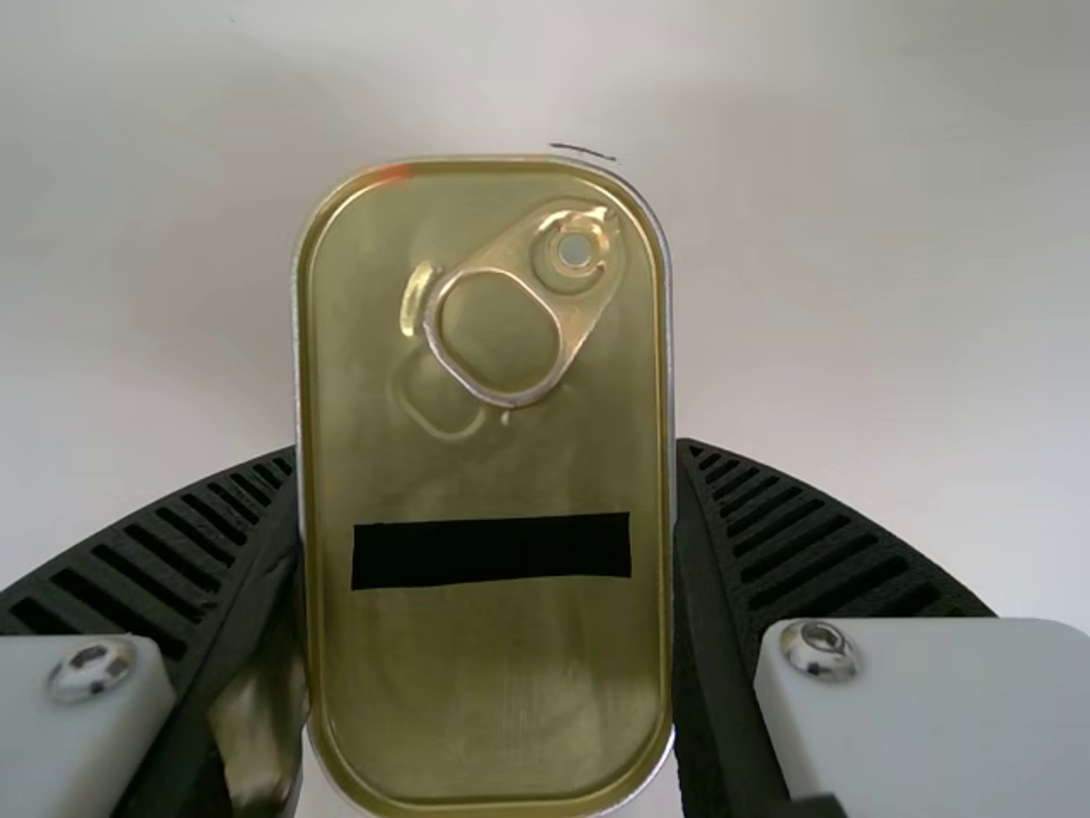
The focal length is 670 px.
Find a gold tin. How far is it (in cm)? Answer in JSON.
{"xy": [482, 299], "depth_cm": 10.1}
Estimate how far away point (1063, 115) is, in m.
0.253
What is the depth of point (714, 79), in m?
0.231
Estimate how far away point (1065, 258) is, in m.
0.252
